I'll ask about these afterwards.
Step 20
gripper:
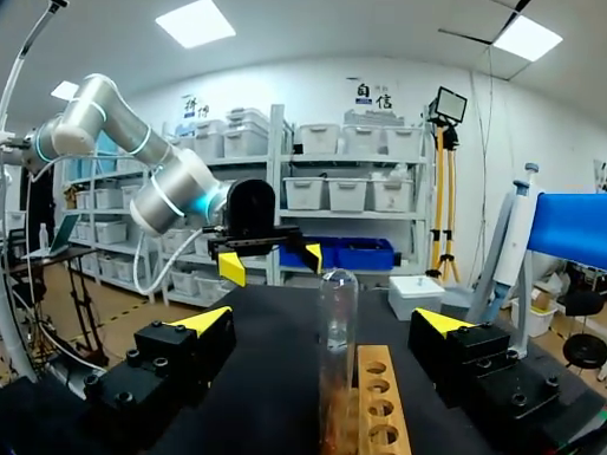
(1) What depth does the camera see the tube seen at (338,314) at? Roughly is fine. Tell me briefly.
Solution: Around 12 cm.
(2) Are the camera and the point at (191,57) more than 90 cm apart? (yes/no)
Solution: Yes
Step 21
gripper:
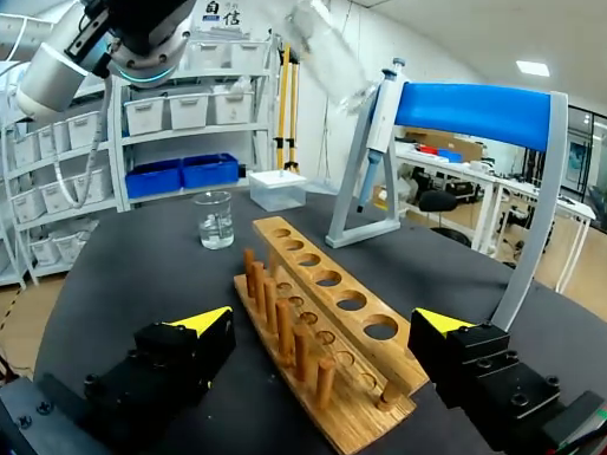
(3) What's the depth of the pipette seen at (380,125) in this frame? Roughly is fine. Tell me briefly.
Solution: Looks like 30 cm.
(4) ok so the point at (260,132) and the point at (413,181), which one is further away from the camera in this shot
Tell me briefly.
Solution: The point at (413,181) is further.
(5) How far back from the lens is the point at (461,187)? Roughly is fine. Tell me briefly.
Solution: Roughly 299 cm from the viewpoint.
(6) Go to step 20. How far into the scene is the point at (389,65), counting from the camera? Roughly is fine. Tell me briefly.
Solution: About 212 cm from the camera.
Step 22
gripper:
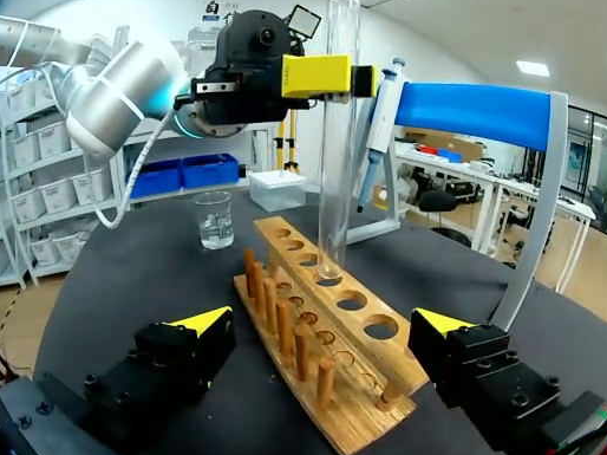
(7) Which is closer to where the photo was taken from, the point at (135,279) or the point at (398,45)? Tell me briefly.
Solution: The closer one is the point at (135,279).
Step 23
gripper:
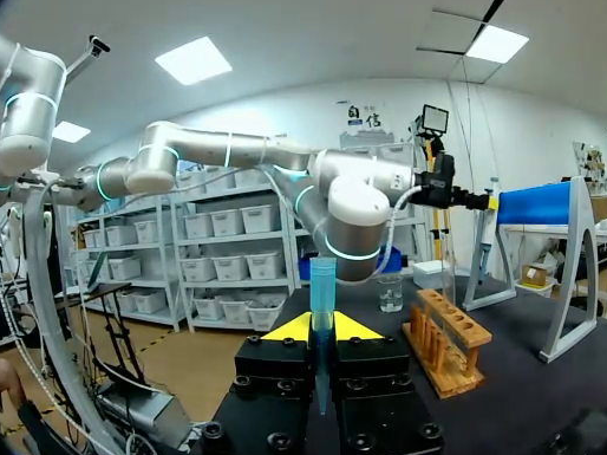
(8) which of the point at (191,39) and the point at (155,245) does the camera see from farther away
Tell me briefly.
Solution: The more distant is the point at (155,245).
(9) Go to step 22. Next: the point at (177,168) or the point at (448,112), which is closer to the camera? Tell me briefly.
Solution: The point at (448,112) is closer.
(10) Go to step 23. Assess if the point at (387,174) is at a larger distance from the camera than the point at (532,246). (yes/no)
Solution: No
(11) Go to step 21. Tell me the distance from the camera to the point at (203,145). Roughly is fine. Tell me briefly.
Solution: Around 208 cm.
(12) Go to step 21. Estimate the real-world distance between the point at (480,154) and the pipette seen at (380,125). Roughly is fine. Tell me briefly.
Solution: Looks like 369 cm.
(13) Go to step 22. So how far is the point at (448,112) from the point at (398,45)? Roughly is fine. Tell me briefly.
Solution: I get 350 cm.
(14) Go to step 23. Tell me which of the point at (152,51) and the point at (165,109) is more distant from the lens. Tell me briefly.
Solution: The point at (165,109), it's more distant.
